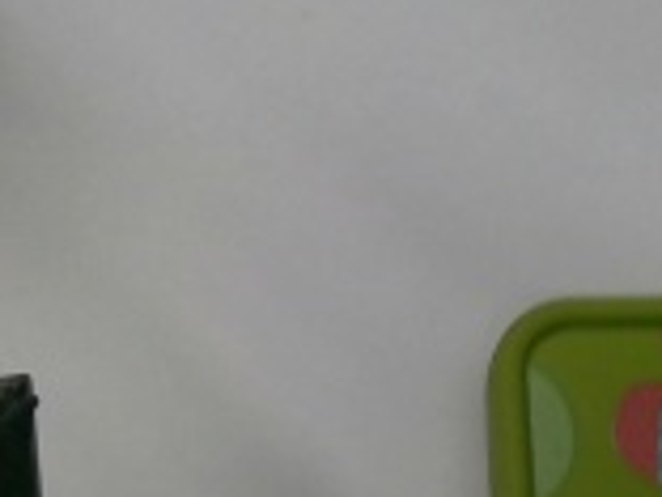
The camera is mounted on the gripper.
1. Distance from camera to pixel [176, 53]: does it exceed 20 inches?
no
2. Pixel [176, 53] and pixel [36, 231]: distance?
2.3 inches
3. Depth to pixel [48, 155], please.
8.6 inches
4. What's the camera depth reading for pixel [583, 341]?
6.4 inches
